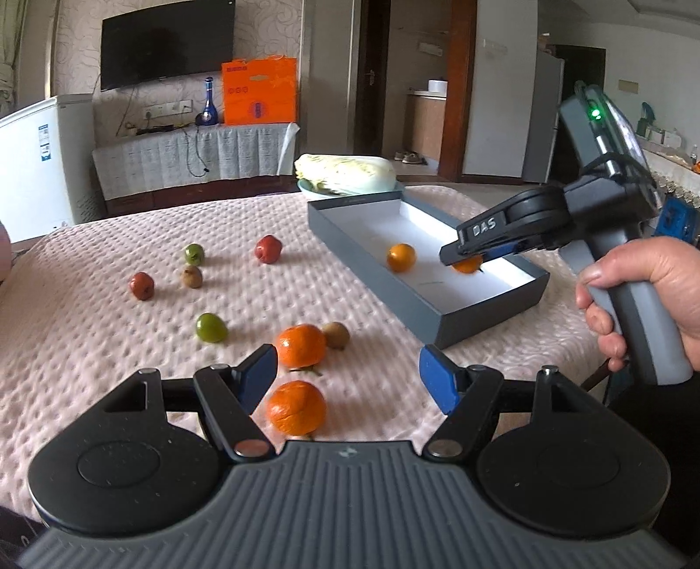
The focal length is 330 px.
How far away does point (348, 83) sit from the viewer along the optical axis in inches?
79.83

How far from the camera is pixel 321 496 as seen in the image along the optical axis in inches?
1.87

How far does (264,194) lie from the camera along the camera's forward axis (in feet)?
6.149

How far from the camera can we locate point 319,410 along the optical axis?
20.1cm

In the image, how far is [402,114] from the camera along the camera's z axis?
11.341ft

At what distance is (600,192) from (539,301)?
9.42 inches

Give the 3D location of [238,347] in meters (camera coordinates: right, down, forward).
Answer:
(-0.099, 0.064, 0.275)

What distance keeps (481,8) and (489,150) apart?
137.8 cm

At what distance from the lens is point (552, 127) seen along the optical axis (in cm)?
279.8

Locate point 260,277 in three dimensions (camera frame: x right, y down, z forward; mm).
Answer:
(-105, 2, 377)

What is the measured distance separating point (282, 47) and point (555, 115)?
9.431ft

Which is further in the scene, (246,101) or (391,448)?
(246,101)

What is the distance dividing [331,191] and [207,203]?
25.0 centimetres

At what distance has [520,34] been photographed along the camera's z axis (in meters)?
2.114

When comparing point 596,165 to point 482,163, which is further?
point 482,163

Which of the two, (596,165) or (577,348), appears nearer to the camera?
(596,165)

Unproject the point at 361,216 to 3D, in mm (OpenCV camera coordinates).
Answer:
(20, -95, 526)

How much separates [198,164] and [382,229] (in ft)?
5.085

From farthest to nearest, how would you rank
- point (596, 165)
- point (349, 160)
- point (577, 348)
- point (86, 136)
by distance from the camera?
point (86, 136)
point (349, 160)
point (577, 348)
point (596, 165)

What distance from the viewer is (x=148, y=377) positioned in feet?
0.264

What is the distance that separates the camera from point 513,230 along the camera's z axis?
18.1cm

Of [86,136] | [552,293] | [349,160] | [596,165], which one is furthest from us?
[86,136]

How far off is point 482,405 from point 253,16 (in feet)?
7.936
